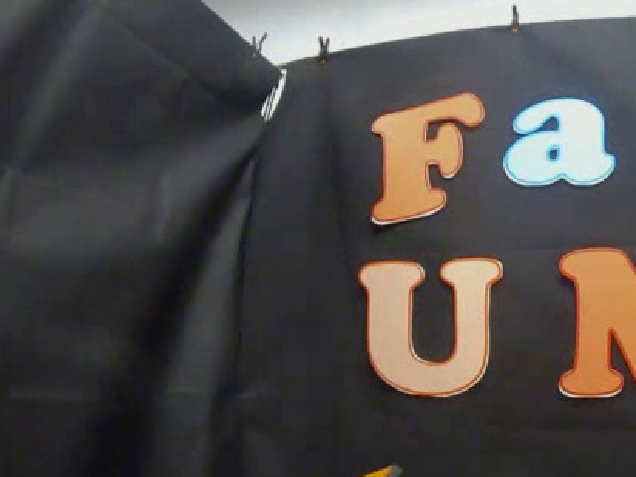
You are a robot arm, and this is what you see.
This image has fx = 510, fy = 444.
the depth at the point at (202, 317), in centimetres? 105.3 centimetres
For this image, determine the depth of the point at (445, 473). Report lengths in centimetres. 79.7 centimetres
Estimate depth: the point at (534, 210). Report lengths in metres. 0.866 metres
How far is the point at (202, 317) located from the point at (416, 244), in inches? 19.0 inches
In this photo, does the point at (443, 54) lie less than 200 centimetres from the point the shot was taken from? Yes
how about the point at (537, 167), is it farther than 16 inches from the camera Yes
